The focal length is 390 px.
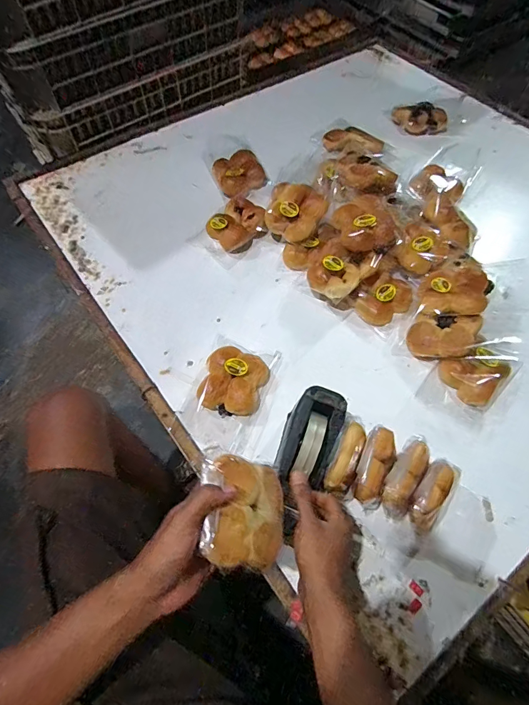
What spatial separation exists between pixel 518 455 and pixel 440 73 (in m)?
1.69

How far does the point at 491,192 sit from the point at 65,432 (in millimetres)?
1014

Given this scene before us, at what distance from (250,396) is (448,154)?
0.78 metres

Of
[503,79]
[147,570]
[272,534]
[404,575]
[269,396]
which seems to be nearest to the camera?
[147,570]

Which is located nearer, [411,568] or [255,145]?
[411,568]

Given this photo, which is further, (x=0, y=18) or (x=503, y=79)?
(x=503, y=79)

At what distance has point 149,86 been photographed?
948 mm

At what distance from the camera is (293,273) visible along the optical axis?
0.79 metres

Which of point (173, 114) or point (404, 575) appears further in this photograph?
point (173, 114)

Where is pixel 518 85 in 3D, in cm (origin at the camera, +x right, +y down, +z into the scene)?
(95.9, -101.1, 147.6)

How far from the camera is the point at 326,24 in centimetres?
168.7

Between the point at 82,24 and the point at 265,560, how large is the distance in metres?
1.03

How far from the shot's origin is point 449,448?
0.64 metres

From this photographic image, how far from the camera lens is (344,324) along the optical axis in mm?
744

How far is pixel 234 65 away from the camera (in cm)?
104.5

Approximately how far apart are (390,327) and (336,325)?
0.333ft

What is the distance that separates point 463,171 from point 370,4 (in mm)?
1274

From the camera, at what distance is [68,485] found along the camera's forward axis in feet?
1.44

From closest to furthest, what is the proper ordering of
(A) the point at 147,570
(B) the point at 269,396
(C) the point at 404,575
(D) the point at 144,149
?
(A) the point at 147,570 → (C) the point at 404,575 → (B) the point at 269,396 → (D) the point at 144,149

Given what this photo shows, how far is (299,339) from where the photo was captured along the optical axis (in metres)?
0.73

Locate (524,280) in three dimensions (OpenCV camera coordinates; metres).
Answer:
(0.528, -0.146, 0.791)

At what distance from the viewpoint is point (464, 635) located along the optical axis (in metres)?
0.53

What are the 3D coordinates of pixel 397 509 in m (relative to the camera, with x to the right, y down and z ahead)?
(0.176, 0.207, 0.517)
